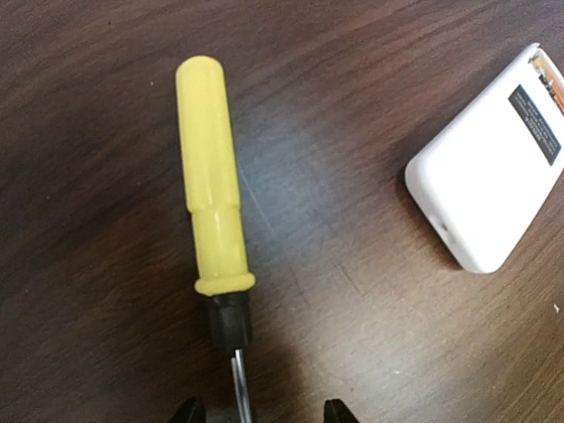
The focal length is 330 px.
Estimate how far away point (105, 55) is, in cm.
11.4
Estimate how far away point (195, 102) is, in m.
0.099
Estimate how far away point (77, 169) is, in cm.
11.2
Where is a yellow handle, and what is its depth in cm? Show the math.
Pixel: (211, 184)
Endpoints: (184, 179), (235, 171)
Size in the image = √((235 - 184)² + (179 - 171)²) = 52 px
Actual size ≈ 1.6 cm
Depth = focal length · actual size / size in the image = 330 · 1.6 / 52 = 10.2 cm
